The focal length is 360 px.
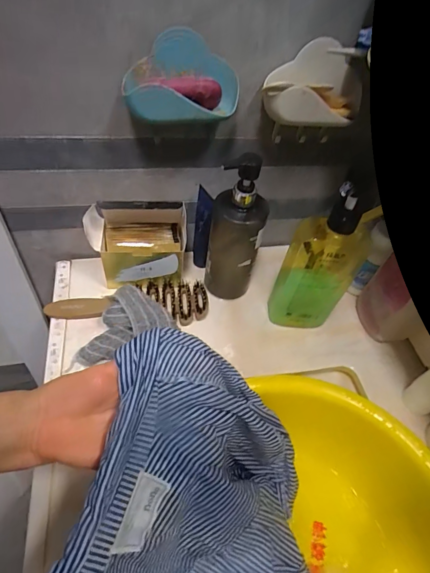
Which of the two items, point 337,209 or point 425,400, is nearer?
point 337,209

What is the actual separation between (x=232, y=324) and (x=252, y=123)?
10.42 inches

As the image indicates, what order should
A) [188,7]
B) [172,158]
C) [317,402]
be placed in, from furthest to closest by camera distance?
[172,158] → [317,402] → [188,7]

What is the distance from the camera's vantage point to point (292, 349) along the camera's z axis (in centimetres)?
50.3

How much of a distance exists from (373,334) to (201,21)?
437mm

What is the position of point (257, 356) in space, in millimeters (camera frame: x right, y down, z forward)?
(59, 98, 501)

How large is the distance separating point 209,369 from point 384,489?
0.844 ft

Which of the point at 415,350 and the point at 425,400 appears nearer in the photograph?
the point at 425,400

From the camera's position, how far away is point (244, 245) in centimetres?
44.8

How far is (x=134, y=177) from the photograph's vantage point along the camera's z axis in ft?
1.531

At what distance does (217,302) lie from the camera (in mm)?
521

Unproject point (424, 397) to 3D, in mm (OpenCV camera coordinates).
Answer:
(248, 132, 428)

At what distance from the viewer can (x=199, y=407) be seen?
309mm

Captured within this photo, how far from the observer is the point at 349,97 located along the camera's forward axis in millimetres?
429

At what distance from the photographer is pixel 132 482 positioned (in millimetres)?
278

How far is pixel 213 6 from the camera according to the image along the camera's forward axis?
1.173ft

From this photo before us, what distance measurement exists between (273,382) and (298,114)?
305mm

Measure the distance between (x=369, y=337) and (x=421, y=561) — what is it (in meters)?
0.254

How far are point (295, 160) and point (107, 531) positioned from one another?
1.512 ft

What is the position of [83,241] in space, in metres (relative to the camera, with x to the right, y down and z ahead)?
(-0.194, -0.066, 0.530)

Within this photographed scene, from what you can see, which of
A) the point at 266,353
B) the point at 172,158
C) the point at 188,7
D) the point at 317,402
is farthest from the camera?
the point at 266,353

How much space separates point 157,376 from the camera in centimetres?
31.0

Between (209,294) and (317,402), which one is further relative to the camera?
(209,294)
